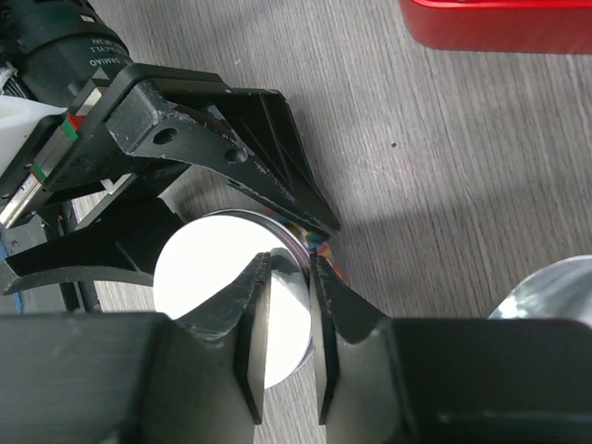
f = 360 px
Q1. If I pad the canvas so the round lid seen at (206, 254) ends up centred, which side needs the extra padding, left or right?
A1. left

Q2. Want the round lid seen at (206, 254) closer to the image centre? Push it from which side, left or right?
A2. left

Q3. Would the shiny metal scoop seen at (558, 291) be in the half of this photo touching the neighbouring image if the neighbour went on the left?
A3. no

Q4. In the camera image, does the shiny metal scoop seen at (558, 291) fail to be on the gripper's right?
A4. no

